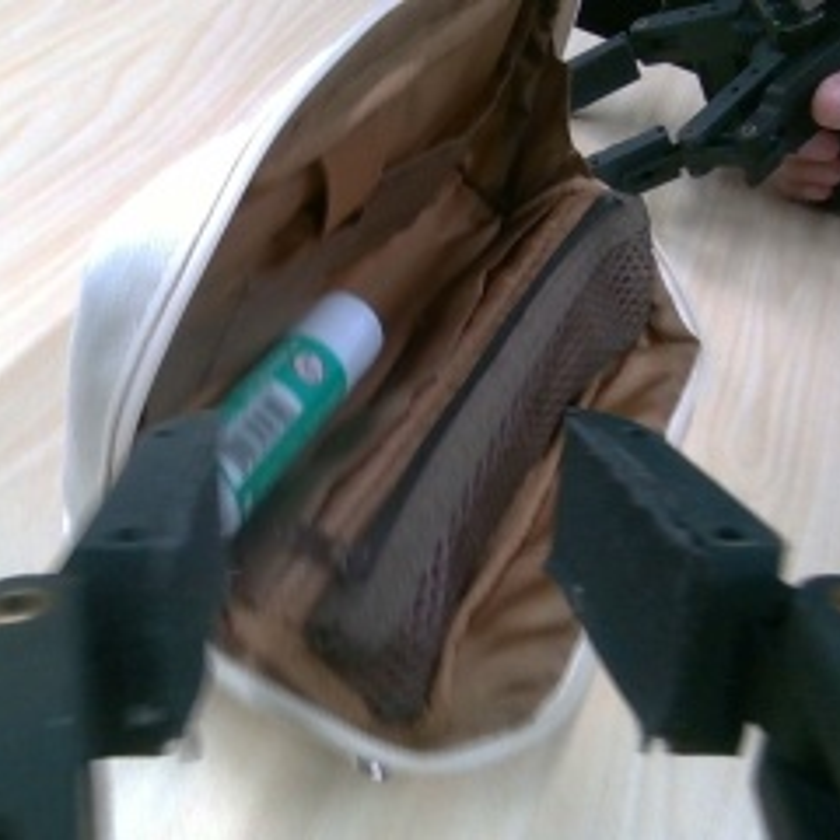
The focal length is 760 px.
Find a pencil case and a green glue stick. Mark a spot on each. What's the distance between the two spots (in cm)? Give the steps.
Pencil case: at (397, 194), depth ≈ 24.5 cm
Green glue stick: at (285, 400), depth ≈ 20.3 cm
Difference across the image ≈ 7.6 cm
Depth difference = 24.5 - 20.3 = 4.2 cm
Distance = sqrt(difference across the image^2 + depth difference^2) = sqrt(7.6^2 + 4.2^2) = 8.7 cm
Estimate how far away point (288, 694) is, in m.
0.149
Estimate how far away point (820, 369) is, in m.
0.289
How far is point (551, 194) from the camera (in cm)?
26.5
